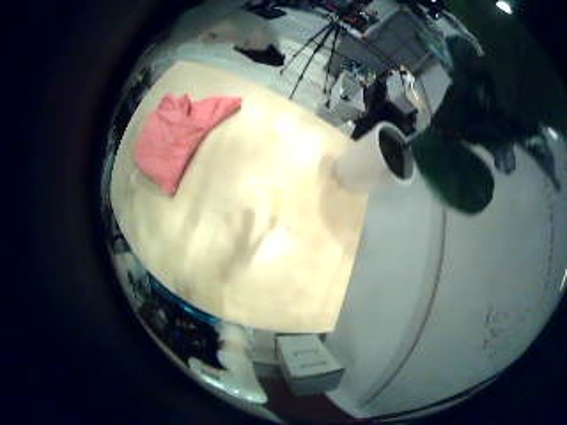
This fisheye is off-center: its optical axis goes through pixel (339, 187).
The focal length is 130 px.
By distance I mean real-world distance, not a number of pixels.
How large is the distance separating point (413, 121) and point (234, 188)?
1.305 metres

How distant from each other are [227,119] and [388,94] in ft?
3.640

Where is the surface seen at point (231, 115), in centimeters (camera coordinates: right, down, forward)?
(-35.2, -22.9, 31.4)

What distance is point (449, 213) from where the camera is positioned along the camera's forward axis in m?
0.585

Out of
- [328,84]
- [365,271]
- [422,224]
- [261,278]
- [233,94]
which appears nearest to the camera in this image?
[261,278]

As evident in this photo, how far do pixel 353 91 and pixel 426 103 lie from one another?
0.801 meters

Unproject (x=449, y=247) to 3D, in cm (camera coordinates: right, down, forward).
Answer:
(55.2, 30.4, 51.6)

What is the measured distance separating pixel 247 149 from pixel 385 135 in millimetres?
430

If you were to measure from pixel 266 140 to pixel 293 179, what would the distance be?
152 millimetres

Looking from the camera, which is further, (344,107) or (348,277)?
(344,107)

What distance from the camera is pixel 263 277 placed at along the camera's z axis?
0.952ft

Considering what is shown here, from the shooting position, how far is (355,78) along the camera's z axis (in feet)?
4.202

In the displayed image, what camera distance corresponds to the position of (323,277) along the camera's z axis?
379 mm

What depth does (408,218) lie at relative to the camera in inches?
31.08

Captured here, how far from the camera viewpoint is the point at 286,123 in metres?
0.414

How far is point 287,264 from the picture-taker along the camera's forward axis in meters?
0.335

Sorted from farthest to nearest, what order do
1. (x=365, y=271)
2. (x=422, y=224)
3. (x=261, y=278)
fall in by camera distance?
(x=365, y=271) → (x=422, y=224) → (x=261, y=278)

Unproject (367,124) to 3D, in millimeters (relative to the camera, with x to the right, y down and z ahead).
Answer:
(254, -586, 1164)

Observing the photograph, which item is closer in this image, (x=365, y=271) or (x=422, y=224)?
(x=422, y=224)

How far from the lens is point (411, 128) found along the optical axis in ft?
3.362

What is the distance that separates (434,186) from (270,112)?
50.6 centimetres

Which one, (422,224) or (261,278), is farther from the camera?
(422,224)

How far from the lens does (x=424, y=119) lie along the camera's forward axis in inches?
39.32
